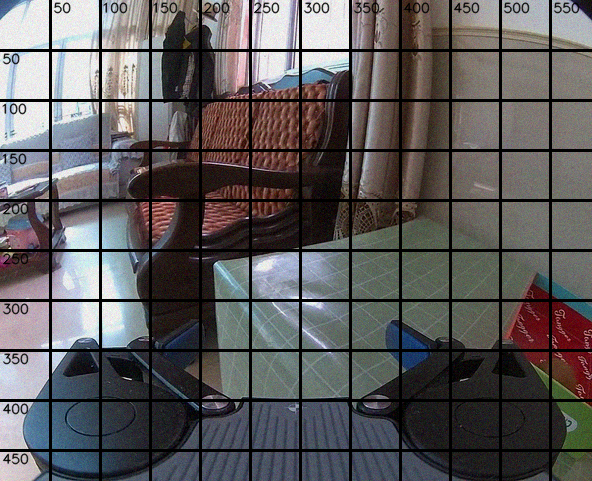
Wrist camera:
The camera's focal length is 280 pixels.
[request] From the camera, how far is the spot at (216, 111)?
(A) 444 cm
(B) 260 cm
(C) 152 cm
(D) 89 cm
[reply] C
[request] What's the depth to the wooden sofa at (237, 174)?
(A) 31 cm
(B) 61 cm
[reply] B
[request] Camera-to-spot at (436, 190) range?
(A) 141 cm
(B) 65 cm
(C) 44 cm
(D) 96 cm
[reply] B
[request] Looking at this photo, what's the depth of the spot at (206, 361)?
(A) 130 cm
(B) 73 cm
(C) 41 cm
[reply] B
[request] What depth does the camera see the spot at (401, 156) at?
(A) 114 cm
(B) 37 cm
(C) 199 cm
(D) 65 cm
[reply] D
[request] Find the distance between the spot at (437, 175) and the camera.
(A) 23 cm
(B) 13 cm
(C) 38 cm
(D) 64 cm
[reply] D
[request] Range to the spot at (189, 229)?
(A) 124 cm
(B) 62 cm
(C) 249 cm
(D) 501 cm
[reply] B
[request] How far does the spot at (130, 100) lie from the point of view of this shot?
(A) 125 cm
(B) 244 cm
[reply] B
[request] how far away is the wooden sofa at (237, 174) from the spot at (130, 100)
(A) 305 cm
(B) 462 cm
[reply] A
